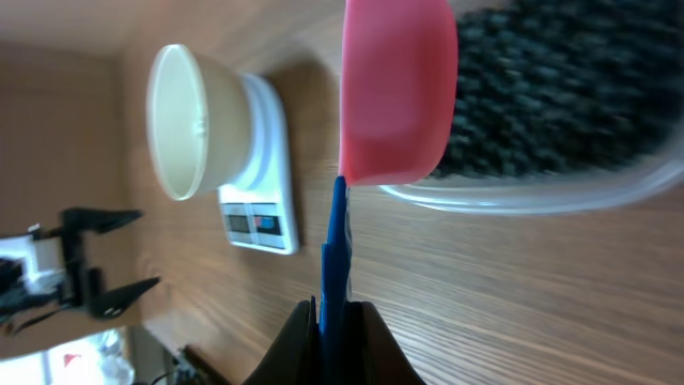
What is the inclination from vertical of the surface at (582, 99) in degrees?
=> 86°
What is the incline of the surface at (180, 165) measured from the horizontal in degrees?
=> 74°
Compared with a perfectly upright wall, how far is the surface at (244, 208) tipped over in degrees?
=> 84°
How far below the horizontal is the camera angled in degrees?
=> 43°
